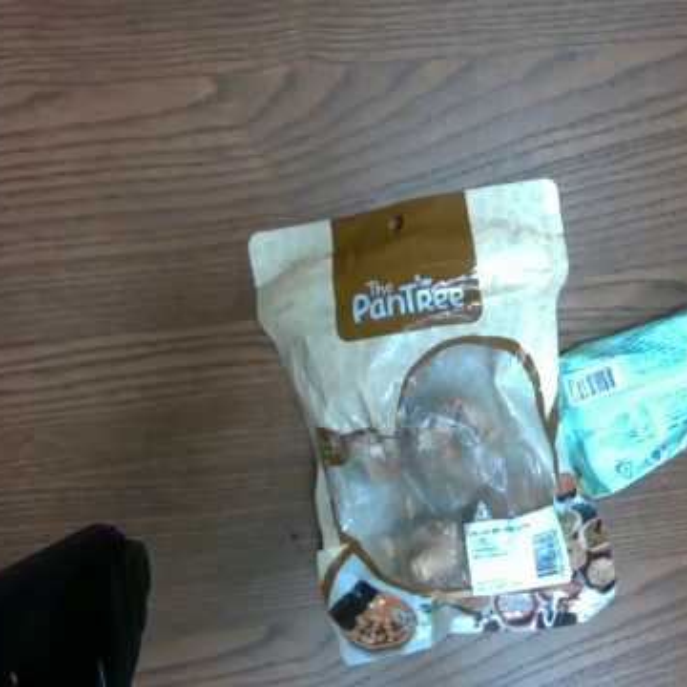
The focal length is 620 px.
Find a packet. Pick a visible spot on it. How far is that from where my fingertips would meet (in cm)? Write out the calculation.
Where the fingertips would meet: at (428, 564), depth: about 9.5 cm
Packet: at (407, 289), depth: about 29.0 cm
Ahead = object depth - fingertip depth = 29.0 - 9.5 = 19.5 cm
Right of the fingertips: about -1.2 cm
Down from the fingertips: about -6.0 cm
Total distance = sqrt(ahead^2 + right^2 + down^2) = sqrt(19.5^2 + (-1.2)^2 + (-6.0)^2) = 20.4 cm
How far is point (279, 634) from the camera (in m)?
0.331
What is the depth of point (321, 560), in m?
0.319
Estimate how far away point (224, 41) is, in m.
0.307
